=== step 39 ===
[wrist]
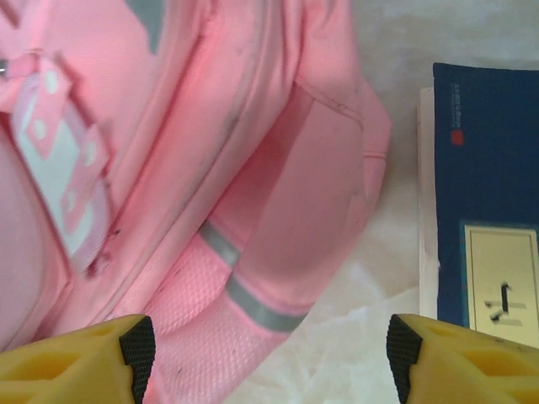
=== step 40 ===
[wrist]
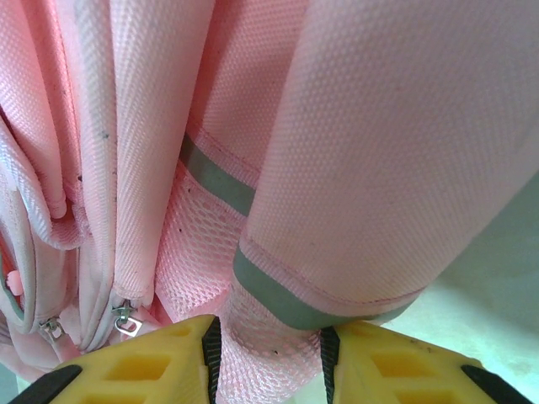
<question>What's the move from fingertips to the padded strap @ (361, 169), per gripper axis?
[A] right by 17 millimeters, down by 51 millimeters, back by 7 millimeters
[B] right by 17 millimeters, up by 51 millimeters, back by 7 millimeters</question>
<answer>B</answer>
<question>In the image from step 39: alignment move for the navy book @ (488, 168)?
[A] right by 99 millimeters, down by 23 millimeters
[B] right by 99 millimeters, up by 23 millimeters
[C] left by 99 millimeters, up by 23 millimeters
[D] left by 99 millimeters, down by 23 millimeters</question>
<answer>B</answer>
